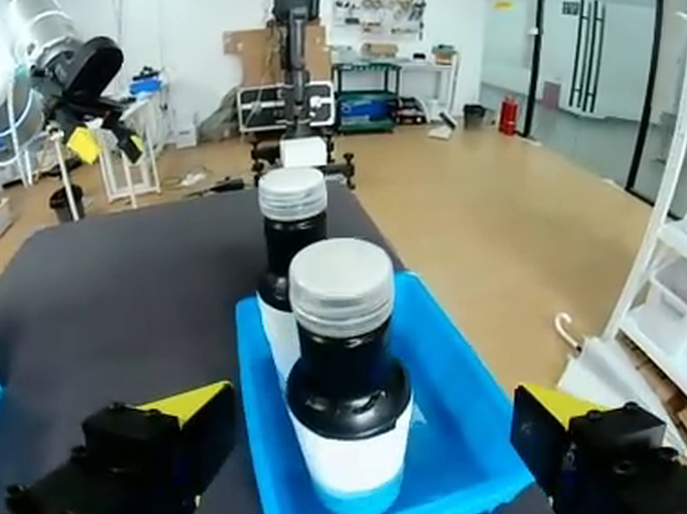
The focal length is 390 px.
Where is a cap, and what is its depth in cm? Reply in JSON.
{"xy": [342, 293], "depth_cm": 13.3}
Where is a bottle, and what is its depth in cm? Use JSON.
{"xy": [349, 393], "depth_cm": 15.8}
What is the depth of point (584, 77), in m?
3.113
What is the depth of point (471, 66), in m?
4.411
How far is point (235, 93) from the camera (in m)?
3.560
